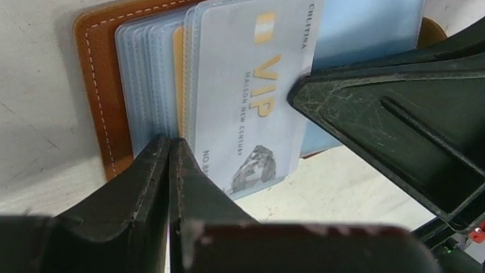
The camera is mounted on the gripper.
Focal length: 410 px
<question>For the card holder at 98,23, what's the left/right correction for the gripper? Use cm. Answer in a sentence.</question>
<answer>The TCP must translate sideways to align with the card holder at 98,23, by 2.1cm left.</answer>
<question>Along the viewing direction, how far away is the card holder at 98,23? Use cm. Answer in a sentence.</question>
<answer>In this image, the depth of the card holder at 98,23 is roughly 12.4cm.</answer>
